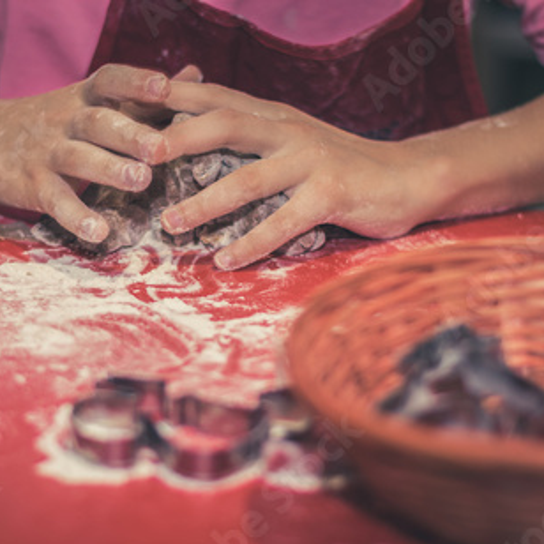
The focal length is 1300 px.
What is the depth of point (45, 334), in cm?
59.5
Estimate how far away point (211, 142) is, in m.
0.673
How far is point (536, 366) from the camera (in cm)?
53.2
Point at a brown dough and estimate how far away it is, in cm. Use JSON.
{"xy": [166, 195], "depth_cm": 70.1}
